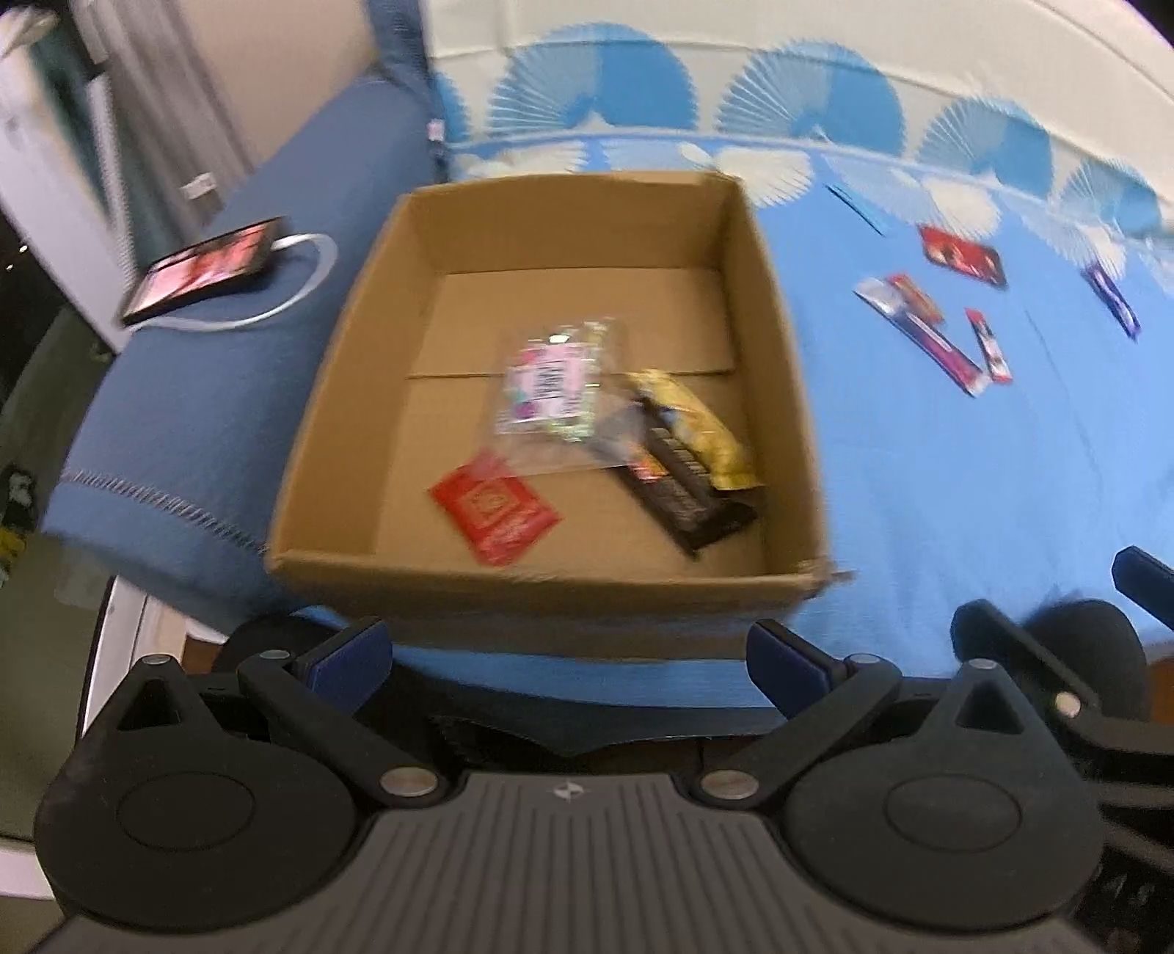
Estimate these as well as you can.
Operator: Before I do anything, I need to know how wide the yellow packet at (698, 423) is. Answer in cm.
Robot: ~3.0 cm
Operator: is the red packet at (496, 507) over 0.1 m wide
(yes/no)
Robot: no
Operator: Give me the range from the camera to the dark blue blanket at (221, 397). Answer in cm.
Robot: ~30.0 cm
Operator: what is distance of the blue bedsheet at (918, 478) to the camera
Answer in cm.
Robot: ~36.8 cm
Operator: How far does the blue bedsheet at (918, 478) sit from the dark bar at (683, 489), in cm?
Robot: ~20.5 cm
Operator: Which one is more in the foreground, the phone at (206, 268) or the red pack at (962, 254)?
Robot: the phone
